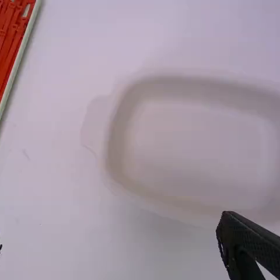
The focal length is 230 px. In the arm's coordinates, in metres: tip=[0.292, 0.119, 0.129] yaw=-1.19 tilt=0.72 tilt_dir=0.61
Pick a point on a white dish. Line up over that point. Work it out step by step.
White dish: pixel (195, 146)
Where the gripper would land: (139, 209)
Error right in the image ≈ 0.065 m
Error up in the image ≈ 0.068 m
Image right, in the arm's axes = (cos(yaw), sin(yaw)) = (cos(-1.19), sin(-1.19)) = (0.372, -0.928)
Image up, in the arm's axes = (-sin(yaw), cos(yaw)) = (0.928, 0.372)
Move = error right × image right + error up × image up = 0.065 × (0.372, -0.928) + 0.068 × (0.928, 0.372) = (0.087, -0.035) m
New position = tip + move = (0.292, 0.119) + (0.087, -0.035) = (0.379, 0.084) m
Distance to move = √(0.087² + (-0.035)²) = 0.094 m
Lined up to begin with (within 0.02 m)? 0.094 ≥ 0.02, so no
